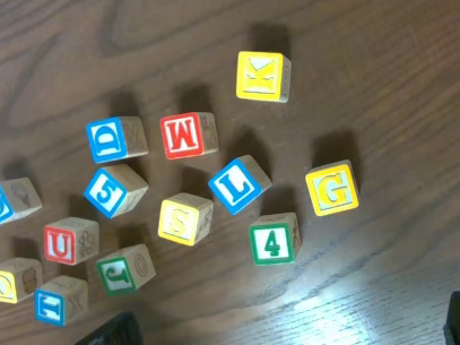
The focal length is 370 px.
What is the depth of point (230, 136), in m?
0.28
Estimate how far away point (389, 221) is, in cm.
27.2
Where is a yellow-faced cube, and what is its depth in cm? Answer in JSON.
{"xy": [329, 179], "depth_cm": 24.4}
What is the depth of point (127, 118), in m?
0.28
